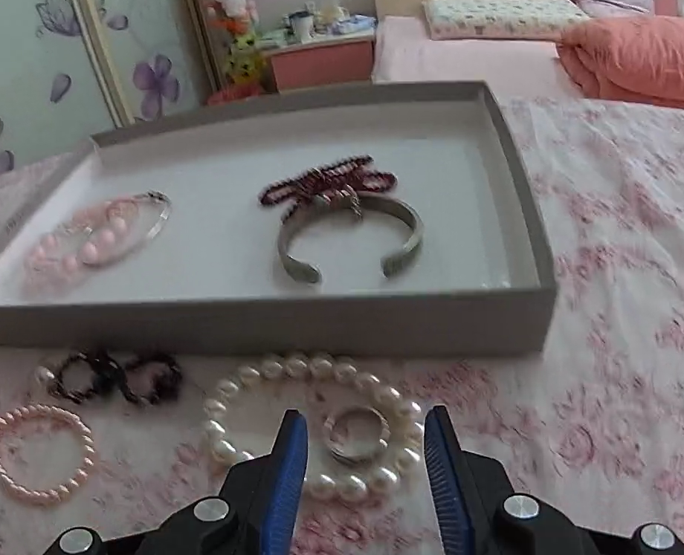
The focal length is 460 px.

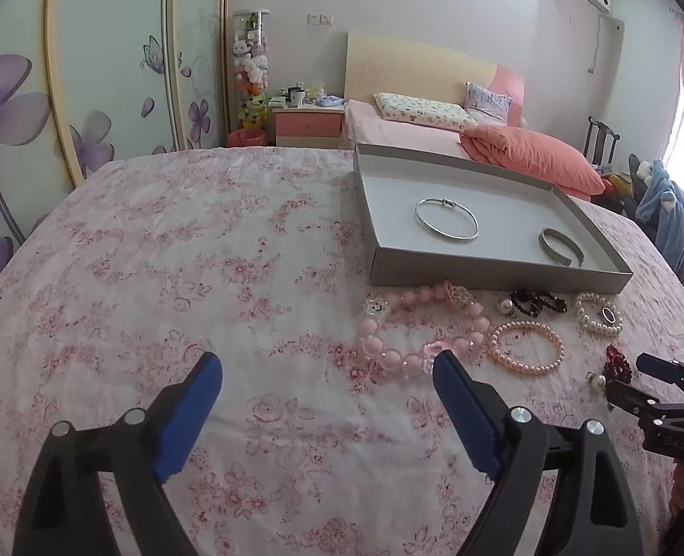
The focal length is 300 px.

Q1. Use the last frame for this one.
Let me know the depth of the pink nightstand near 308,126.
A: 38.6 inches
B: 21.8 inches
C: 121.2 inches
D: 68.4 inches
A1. D: 68.4 inches

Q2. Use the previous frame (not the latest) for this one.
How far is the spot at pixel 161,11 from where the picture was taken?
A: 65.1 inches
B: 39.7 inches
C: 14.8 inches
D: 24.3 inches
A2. A: 65.1 inches

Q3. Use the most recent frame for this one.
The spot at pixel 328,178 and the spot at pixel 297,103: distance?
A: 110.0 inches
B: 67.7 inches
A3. B: 67.7 inches

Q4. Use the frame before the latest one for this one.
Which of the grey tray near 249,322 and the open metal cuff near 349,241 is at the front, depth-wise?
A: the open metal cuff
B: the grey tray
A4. B: the grey tray

